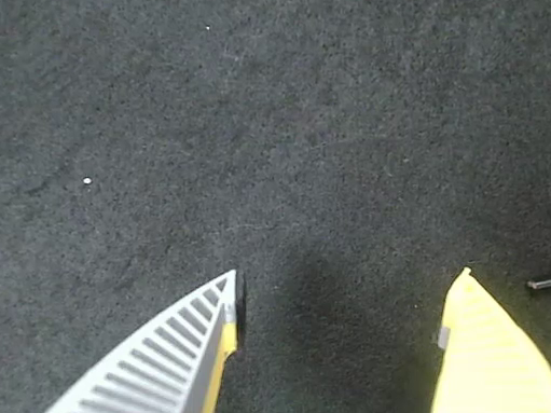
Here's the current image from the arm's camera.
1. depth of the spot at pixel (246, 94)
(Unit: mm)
160 mm
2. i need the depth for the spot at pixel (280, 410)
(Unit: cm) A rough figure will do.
16 cm
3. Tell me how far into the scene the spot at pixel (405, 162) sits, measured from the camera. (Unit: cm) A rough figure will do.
16 cm
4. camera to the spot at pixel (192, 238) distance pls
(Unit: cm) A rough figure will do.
16 cm
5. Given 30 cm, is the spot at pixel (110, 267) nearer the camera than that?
Yes
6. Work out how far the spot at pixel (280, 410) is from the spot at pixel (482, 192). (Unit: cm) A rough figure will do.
10 cm
